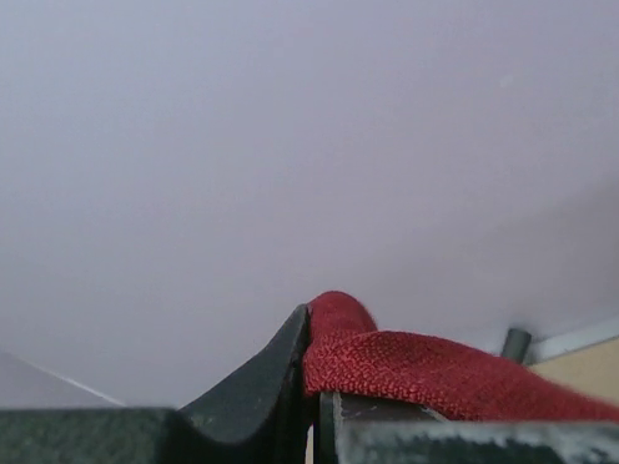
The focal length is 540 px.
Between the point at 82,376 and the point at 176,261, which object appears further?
the point at 82,376

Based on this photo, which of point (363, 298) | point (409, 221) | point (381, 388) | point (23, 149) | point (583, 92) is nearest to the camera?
point (381, 388)

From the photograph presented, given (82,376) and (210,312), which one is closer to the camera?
(210,312)

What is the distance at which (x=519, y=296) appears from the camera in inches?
18.99

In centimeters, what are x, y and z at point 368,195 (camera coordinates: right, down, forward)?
(4.3, -2.6, 38.0)

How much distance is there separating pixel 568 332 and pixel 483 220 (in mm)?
199

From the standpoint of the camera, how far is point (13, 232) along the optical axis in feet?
1.297

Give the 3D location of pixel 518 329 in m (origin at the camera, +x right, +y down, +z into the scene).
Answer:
(0.209, 0.098, 0.521)

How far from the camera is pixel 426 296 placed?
0.476 m

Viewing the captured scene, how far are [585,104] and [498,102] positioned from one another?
5.8cm

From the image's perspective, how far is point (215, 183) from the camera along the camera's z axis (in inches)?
14.51

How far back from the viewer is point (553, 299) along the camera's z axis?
489 mm

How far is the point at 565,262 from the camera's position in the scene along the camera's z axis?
447mm

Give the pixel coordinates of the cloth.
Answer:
(462, 381)

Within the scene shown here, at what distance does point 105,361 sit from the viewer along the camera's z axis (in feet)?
1.748

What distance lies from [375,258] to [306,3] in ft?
0.710

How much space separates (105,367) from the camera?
1.775 feet

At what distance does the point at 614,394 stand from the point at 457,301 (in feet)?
0.538
